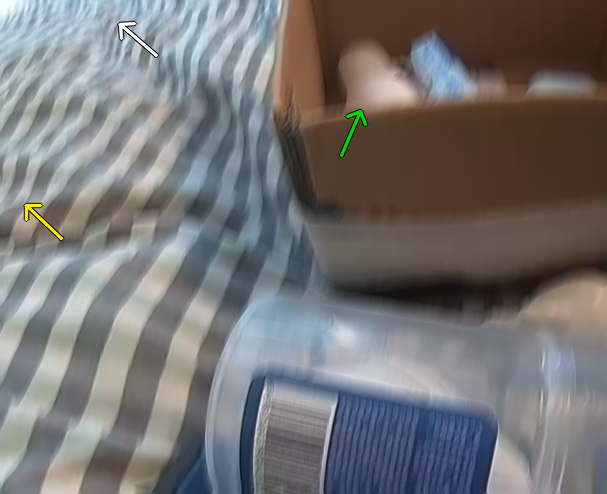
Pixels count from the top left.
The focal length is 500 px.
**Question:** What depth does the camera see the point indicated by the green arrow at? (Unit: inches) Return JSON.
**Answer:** {"estimate_in": 5.1}

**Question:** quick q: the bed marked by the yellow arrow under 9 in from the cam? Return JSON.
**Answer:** {"estimate": true}

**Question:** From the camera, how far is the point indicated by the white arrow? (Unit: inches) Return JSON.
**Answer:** {"estimate_in": 17.6}

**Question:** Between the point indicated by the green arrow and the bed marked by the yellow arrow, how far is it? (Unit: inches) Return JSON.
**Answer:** {"estimate_in": 5.5}

